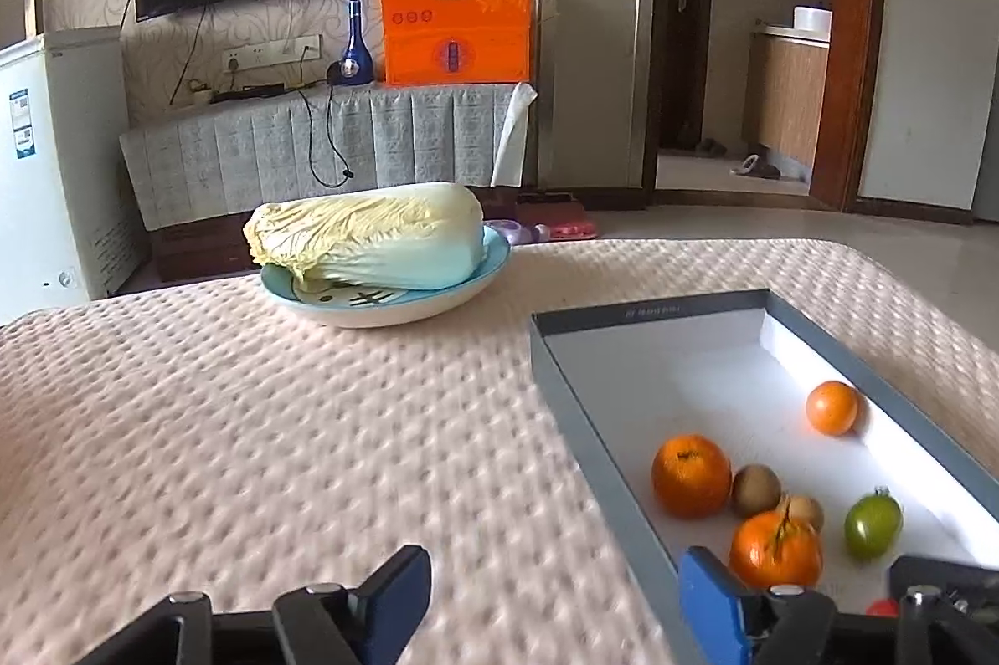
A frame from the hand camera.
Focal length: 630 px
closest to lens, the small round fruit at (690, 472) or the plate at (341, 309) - the small round fruit
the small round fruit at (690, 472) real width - 0.036 m
